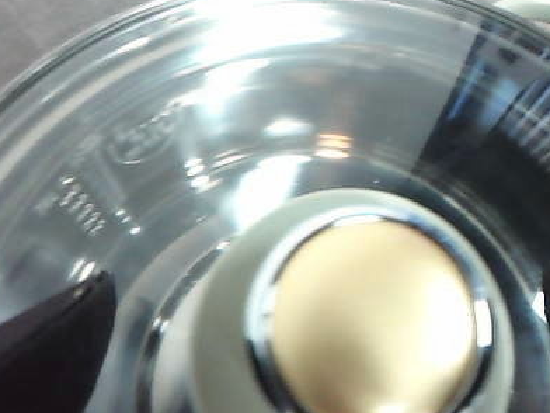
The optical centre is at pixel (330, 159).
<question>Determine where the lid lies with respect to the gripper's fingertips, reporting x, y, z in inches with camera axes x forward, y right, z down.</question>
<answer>[3.6, -1.4, -1.9]</answer>
